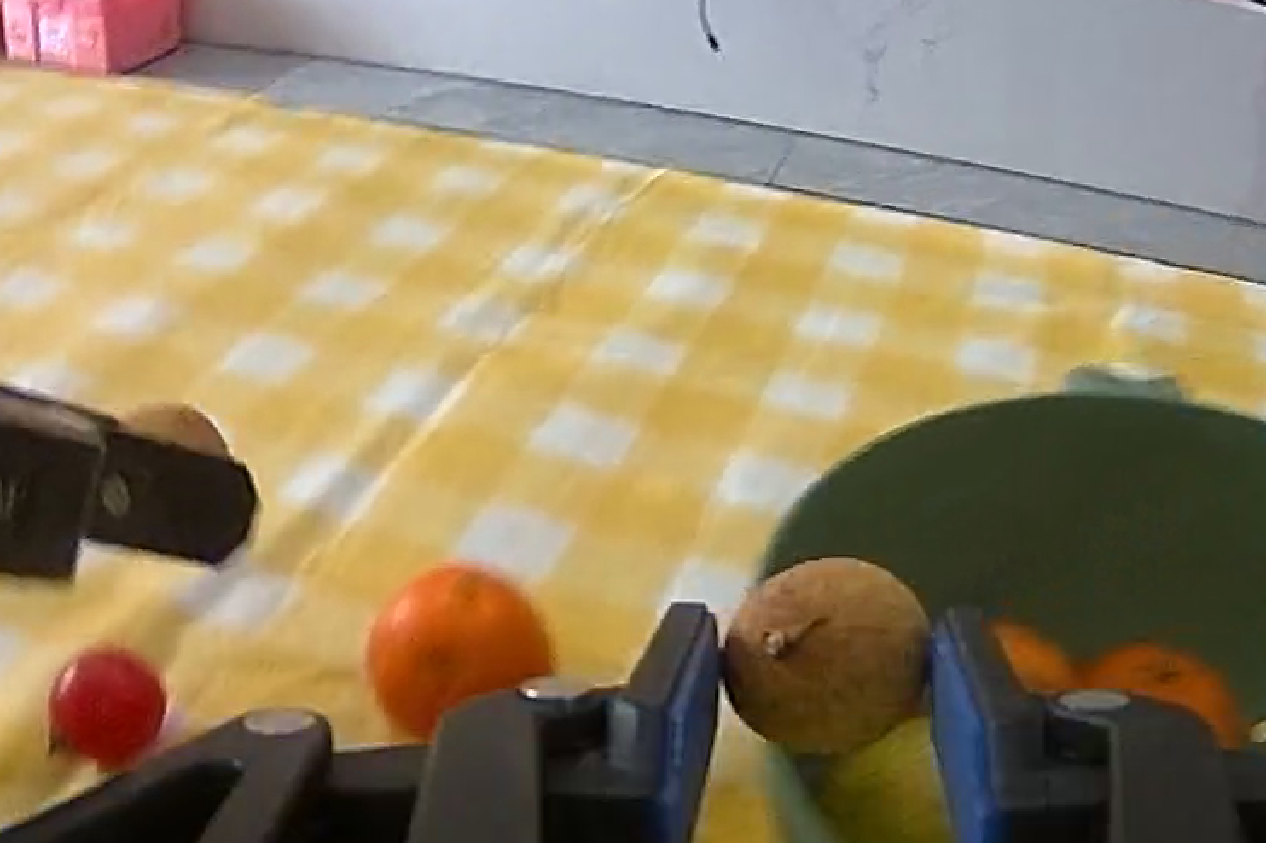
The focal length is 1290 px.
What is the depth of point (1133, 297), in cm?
55.7
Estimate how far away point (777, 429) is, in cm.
43.1
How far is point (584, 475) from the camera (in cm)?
39.7
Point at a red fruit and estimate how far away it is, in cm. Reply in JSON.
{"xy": [103, 698], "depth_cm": 25.9}
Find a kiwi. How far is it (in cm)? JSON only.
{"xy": [824, 645], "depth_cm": 13.5}
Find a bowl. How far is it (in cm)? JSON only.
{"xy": [1099, 523], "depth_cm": 31.4}
